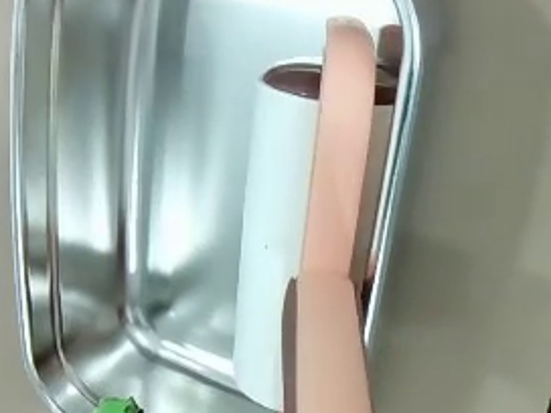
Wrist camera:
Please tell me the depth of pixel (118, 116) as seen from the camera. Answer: That's 26.4 cm.
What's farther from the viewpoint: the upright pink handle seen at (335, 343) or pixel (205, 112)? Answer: It would be pixel (205, 112).
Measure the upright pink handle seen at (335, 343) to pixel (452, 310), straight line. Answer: About 9.4 cm apart.
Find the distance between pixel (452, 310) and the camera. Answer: 23.6 cm, roughly.
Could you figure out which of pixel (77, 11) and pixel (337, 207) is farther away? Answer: Pixel (77, 11) is deeper.
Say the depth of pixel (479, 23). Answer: 20.5 cm from the camera.
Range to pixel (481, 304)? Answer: That's 23.1 cm.
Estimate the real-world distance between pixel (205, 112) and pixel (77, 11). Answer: Just about 5.8 cm.
